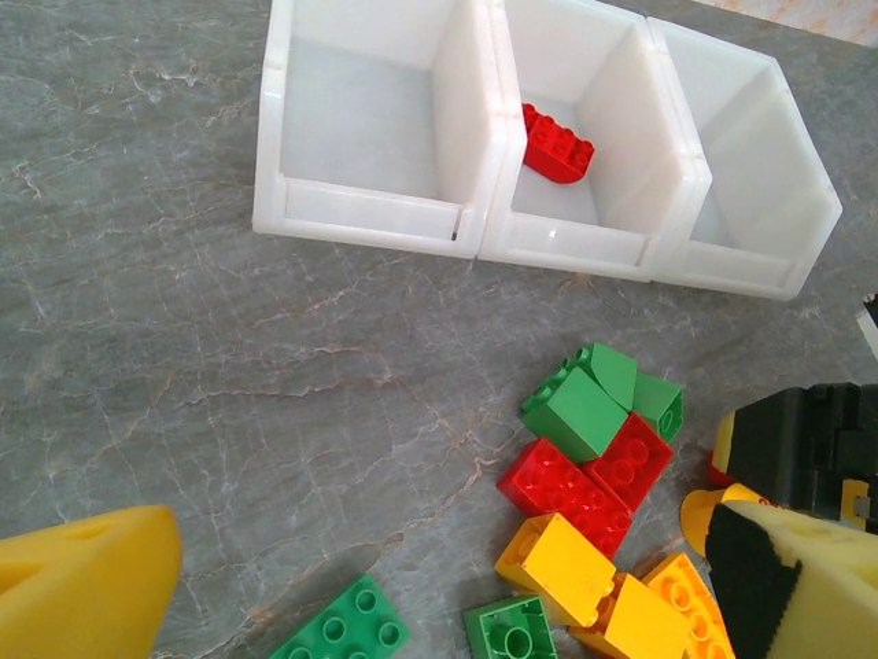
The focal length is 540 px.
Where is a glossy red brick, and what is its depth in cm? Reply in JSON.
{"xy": [543, 483], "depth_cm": 26.8}
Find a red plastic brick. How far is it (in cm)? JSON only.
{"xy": [563, 157], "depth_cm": 36.8}
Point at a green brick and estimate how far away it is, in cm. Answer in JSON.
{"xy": [358, 628], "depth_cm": 21.9}
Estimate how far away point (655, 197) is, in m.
0.330
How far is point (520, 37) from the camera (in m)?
0.368
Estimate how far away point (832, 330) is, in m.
0.421
